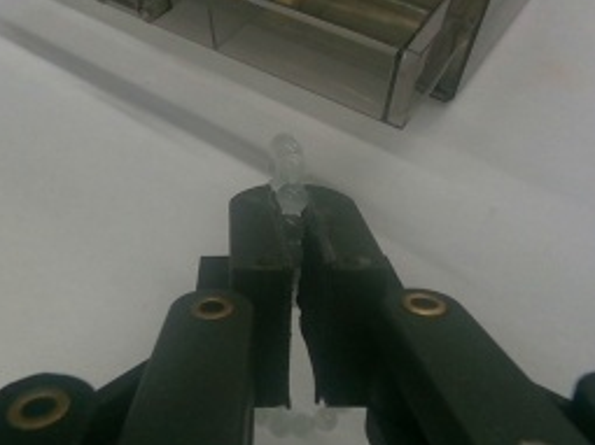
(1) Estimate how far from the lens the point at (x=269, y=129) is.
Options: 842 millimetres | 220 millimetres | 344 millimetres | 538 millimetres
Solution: 220 millimetres
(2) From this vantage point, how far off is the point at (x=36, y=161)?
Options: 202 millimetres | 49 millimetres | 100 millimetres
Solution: 202 millimetres
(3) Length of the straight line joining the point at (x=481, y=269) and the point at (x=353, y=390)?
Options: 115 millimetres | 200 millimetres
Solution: 115 millimetres
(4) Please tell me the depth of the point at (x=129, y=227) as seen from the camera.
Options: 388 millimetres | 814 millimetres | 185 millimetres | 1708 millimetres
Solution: 185 millimetres
